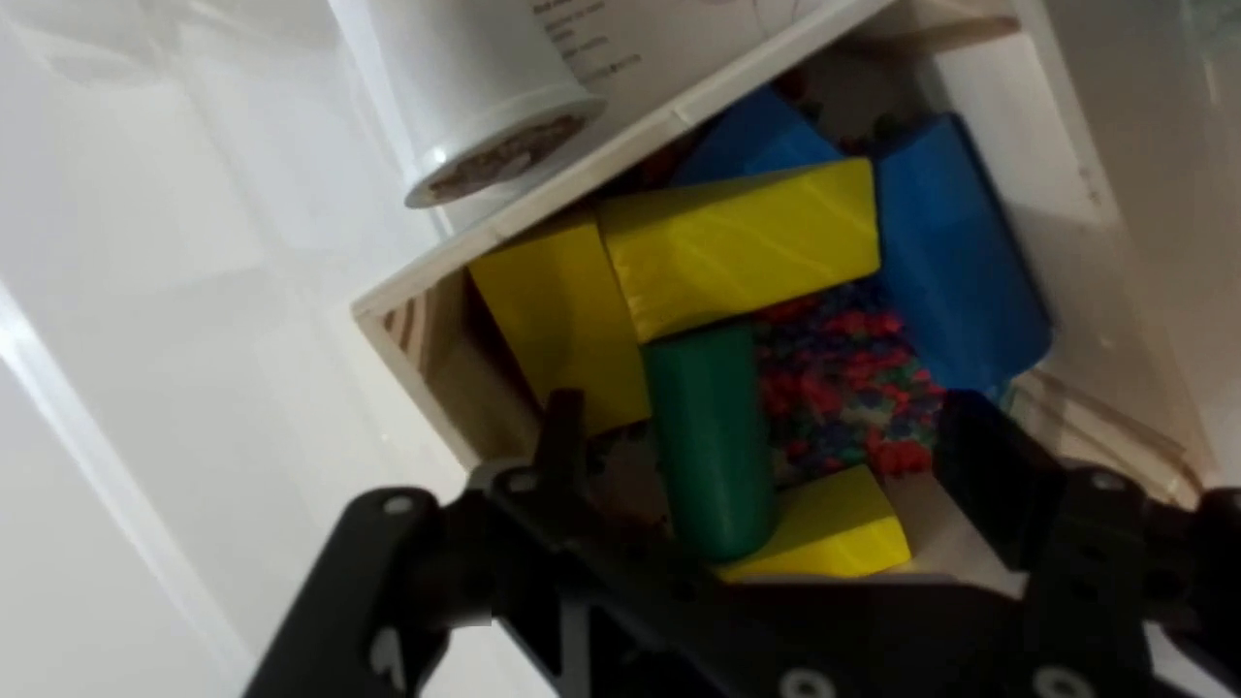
Since the open wooden box @ (417,282) won't move, the green block @ (713,440) must go to the left in the image to meet it.
Which way the white cup moves to reach the green block @ (713,440), left or right in the image: right.
the on-screen vertical direction for getting the open wooden box @ (417,282) to the green block @ (713,440) is down
The white cup is the target; the vertical direction the open wooden box @ (417,282) needs to travel in the image is up.
